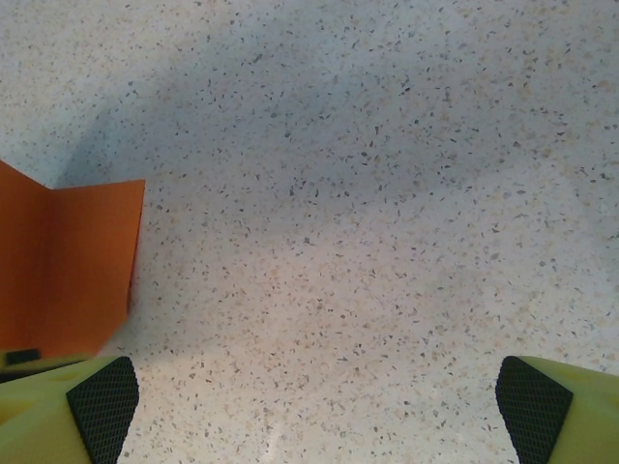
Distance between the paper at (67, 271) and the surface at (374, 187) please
approx 23.6 centimetres
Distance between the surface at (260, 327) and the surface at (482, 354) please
approx 11.9 centimetres
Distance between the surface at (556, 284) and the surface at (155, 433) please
approx 24.3 centimetres
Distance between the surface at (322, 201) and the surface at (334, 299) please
approx 5.6 centimetres
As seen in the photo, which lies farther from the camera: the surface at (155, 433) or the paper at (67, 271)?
It would be the paper at (67, 271).
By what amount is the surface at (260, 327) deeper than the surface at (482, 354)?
Roughly 4.1 centimetres.
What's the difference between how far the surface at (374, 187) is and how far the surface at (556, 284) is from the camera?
Depth difference is 3.6 centimetres.
